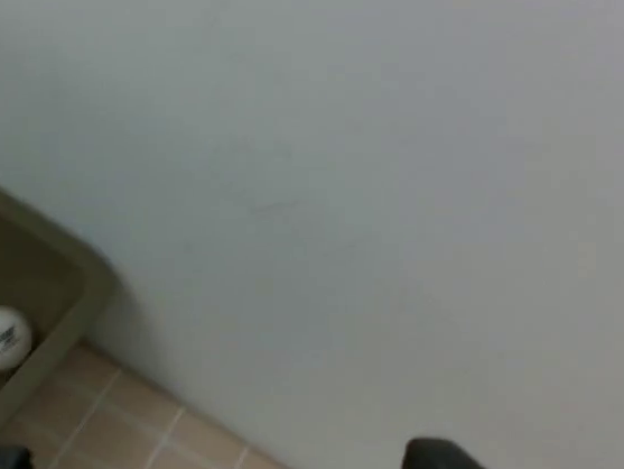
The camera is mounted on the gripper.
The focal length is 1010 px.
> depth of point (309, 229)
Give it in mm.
It's 506 mm away.
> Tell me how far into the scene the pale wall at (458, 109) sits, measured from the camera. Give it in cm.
42.8 cm from the camera.
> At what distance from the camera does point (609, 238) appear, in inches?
17.3 in from the camera.
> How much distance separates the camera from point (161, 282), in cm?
About 57.8 cm from the camera.
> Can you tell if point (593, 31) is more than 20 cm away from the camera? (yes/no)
Yes
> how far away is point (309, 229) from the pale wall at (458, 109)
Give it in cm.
Approximately 11.0 cm.
